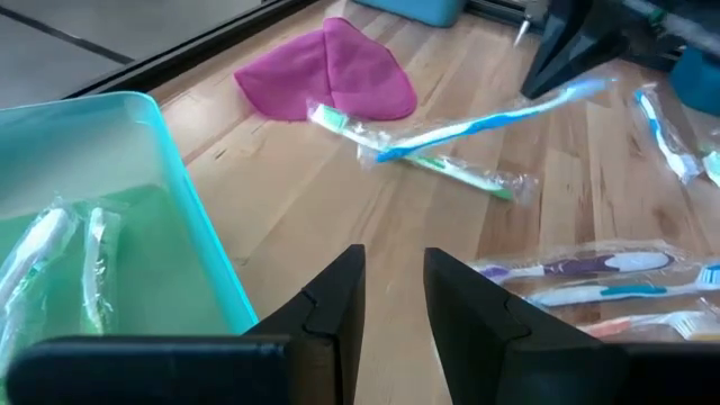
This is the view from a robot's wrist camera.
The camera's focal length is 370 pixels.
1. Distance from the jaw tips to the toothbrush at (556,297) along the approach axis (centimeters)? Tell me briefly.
10.7 cm from the fingertips.
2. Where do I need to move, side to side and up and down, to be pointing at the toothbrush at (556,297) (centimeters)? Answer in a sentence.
Jog 11.7 cm right and 8.3 cm down.
